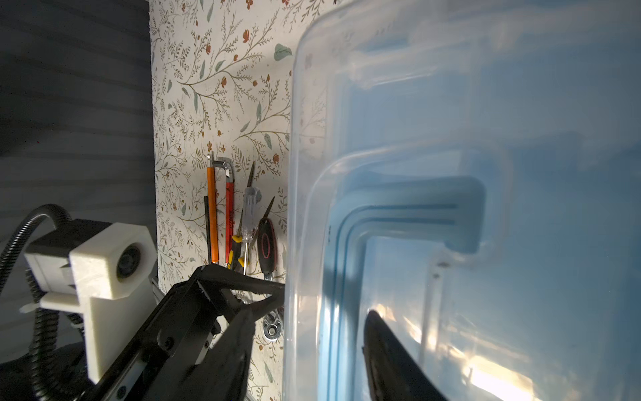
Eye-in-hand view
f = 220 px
- Judging from the image, how far is pixel column 80, row 195 from pixel column 145, row 287, in centimetres? Reply in plain English.
- The distance from pixel column 80, row 195 to pixel column 145, row 287 is 55.4 cm.
- From the camera's point of view, is pixel column 189, row 163 more than 30 cm away?
- Yes
- Does pixel column 145, row 287 appear deeper in the image than pixel column 226, row 115?
- No
- Estimate the camera's range to pixel column 211, row 224. Give it in centimetres. Reply in plain English.
- The range from the camera to pixel column 211, row 224 is 39.9 cm.
- depth from camera for pixel column 223, row 104
Give it in centimetres. Reply in plain English.
- From the lens, pixel column 223, row 104 is about 35.8 cm away.
- What depth would a depth sensor at the camera report for pixel column 83, row 124, in centimetres? Reply in plain English.
- The distance from the camera to pixel column 83, row 124 is 51.1 cm.
- Kindly provide the distance between pixel column 226, row 115 and pixel column 189, row 163. Give it in centimetres. Reply in plain English.
- In the real scene, pixel column 226, row 115 and pixel column 189, row 163 are separated by 15.6 cm, point to point.
